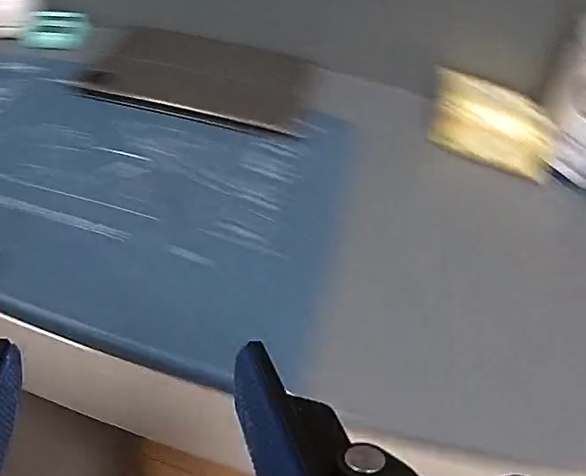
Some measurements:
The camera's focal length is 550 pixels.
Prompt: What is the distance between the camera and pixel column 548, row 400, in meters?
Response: 0.41 meters

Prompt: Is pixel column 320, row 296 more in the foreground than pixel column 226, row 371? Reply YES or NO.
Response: NO

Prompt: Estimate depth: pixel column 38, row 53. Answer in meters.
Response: 0.59 meters

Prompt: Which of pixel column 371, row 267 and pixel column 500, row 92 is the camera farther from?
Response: Pixel column 500, row 92

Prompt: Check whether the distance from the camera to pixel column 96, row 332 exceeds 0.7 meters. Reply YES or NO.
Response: NO

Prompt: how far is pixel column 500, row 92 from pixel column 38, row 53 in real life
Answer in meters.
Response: 0.55 meters

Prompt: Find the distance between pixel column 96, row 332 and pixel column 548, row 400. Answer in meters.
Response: 0.37 meters

